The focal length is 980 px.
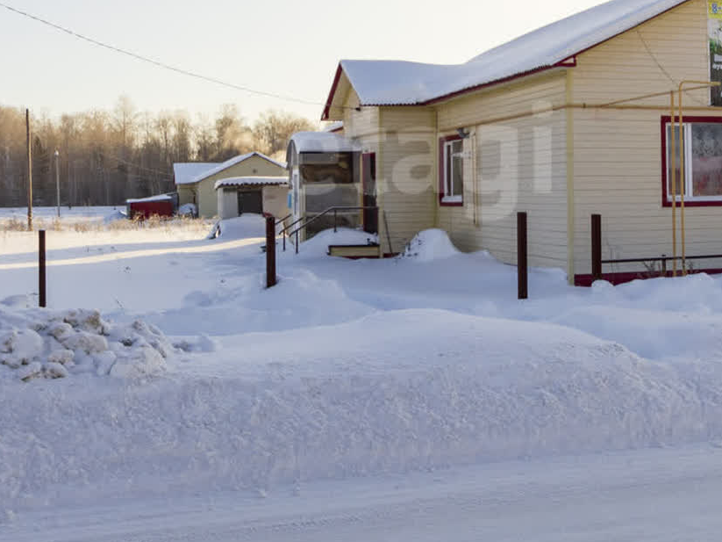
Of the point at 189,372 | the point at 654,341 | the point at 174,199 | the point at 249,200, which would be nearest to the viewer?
the point at 189,372

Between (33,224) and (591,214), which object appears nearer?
(591,214)

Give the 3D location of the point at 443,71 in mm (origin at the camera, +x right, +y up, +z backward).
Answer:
(2097, 5054, -24427)

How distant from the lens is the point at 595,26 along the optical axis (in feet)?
53.8

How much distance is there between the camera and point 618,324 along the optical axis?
975 centimetres

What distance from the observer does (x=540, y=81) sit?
1626 centimetres

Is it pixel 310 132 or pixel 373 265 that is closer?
pixel 373 265

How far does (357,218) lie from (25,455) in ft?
60.8

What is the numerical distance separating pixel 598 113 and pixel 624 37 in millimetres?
1356

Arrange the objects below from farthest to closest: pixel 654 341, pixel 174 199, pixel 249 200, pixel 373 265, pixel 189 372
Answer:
pixel 174 199 > pixel 249 200 > pixel 373 265 > pixel 654 341 > pixel 189 372

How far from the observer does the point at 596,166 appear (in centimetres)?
1569

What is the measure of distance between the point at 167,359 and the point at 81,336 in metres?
0.66

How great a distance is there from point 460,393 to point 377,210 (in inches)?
591

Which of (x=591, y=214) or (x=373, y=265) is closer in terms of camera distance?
(x=591, y=214)

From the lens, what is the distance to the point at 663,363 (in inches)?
320

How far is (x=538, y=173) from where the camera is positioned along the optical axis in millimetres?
16701

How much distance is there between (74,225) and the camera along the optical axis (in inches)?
2036

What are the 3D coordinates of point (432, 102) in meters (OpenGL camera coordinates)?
(1.55, 3.67, -21.04)

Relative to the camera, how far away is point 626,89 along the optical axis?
15.7 metres

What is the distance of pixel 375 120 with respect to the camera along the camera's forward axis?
73.2 ft

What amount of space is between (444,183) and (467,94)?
293 cm

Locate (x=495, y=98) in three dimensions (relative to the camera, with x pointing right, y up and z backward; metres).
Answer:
(2.56, 3.28, -18.35)

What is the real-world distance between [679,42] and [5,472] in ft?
43.8
